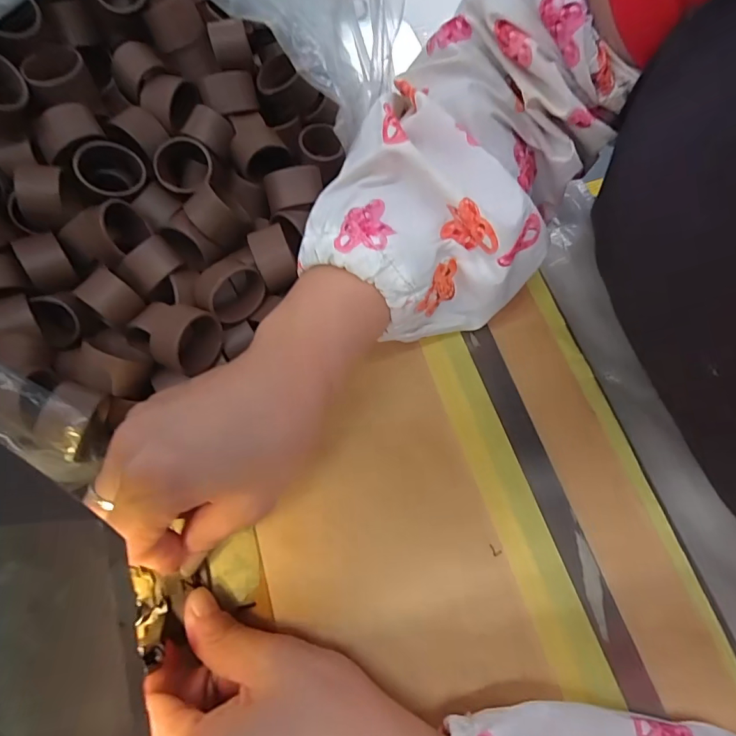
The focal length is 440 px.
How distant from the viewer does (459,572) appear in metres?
0.208

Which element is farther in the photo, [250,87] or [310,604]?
[250,87]

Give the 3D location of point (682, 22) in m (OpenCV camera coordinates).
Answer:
(0.111, -0.121, 0.155)

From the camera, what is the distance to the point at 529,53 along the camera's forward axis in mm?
185

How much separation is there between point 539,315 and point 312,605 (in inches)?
7.71

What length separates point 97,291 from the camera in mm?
201

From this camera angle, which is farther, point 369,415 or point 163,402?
point 369,415

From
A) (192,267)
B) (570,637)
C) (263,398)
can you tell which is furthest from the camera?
(192,267)

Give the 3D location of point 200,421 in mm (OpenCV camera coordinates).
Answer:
(-61, 20, 161)

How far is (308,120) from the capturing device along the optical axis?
0.817 feet

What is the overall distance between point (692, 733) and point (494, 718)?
0.278ft

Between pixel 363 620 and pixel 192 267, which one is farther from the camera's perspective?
pixel 192 267

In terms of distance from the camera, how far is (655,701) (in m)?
0.190

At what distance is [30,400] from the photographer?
0.177m

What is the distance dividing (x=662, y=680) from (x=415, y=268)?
21.0 cm

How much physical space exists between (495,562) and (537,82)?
0.216m

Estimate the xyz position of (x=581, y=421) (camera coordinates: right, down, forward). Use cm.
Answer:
(11.3, 2.9, 23.5)

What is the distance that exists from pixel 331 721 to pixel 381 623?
0.053 metres

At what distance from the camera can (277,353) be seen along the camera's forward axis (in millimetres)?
181

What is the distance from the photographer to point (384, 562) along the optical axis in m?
0.212

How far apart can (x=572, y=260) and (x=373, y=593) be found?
22.4cm

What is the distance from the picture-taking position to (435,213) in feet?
0.664

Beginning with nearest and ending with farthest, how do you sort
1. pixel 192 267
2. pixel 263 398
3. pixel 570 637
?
pixel 263 398 → pixel 570 637 → pixel 192 267
